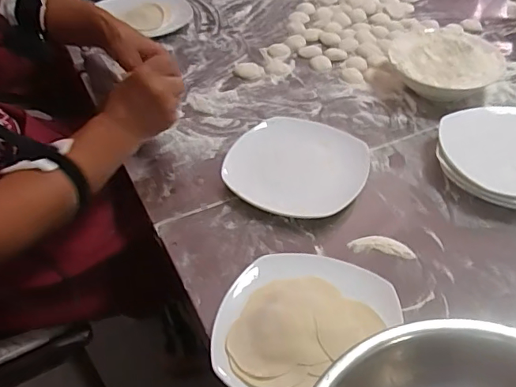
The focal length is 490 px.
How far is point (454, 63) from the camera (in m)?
0.739
